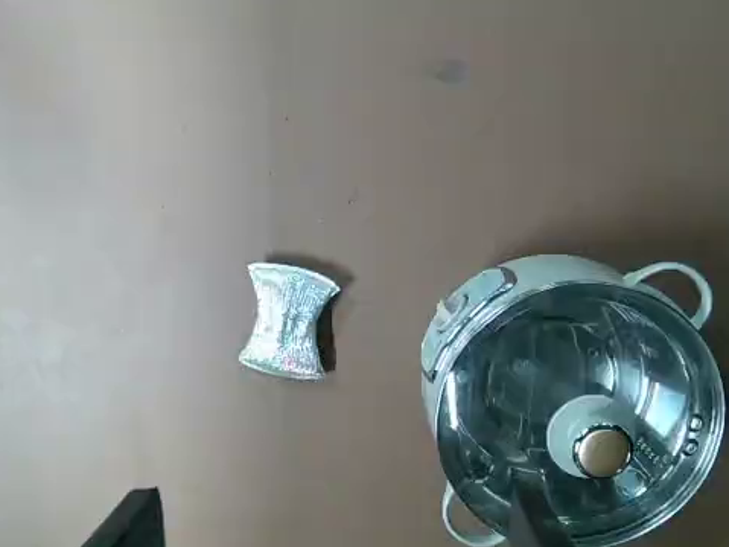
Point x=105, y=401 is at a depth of 64.2 cm.
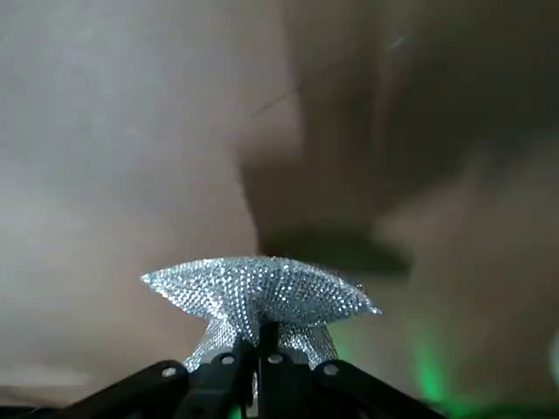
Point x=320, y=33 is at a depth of 9.4 cm.
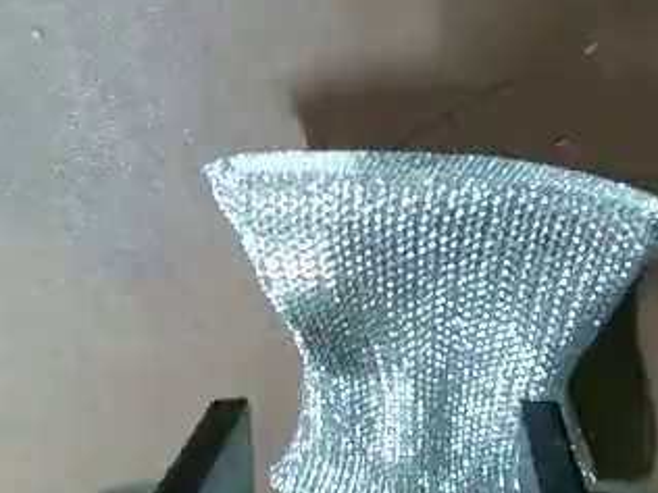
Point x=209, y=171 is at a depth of 18.1 cm.
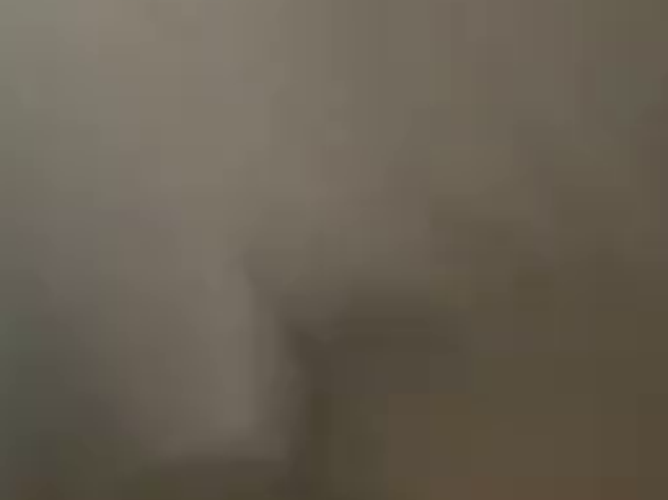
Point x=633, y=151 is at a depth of 13.1 cm.
